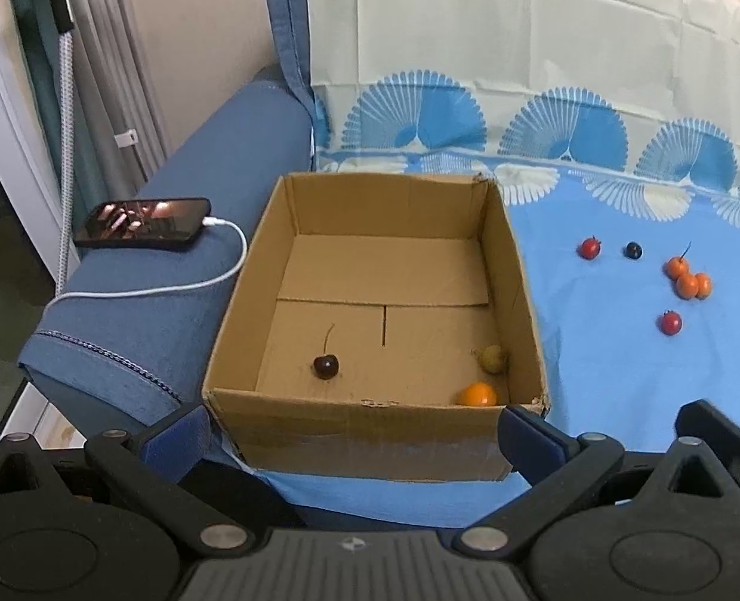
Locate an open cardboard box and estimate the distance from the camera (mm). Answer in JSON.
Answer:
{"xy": [370, 442], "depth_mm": 358}

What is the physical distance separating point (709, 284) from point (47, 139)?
1273mm

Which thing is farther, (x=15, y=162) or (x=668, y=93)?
(x=15, y=162)

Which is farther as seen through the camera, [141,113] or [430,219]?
[141,113]

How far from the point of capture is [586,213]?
2.229 feet

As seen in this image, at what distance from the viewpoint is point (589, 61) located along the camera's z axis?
0.648 metres

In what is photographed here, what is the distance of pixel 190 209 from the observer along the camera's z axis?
44.2 centimetres

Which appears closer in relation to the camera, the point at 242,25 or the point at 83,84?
the point at 83,84

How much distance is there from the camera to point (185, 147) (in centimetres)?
58.6

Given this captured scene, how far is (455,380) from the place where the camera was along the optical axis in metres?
0.453

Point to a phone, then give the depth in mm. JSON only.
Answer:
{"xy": [142, 223], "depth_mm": 427}

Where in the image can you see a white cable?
(153, 290)

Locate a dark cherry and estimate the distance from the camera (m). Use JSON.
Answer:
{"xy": [325, 365], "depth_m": 0.447}

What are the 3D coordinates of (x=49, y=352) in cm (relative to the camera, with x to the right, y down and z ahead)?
(-28.2, 4.6, 31.5)

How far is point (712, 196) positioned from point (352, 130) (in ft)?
2.490

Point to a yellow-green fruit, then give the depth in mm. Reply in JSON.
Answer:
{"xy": [492, 359], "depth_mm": 445}

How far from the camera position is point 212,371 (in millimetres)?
350

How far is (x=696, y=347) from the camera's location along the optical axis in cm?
47.9

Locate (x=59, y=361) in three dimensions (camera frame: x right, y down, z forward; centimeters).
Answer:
(-26.7, 5.2, 31.2)

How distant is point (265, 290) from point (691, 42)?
0.889 meters

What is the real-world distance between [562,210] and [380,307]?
38.2 centimetres

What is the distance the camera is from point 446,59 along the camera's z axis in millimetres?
690

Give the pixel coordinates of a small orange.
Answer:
(478, 395)
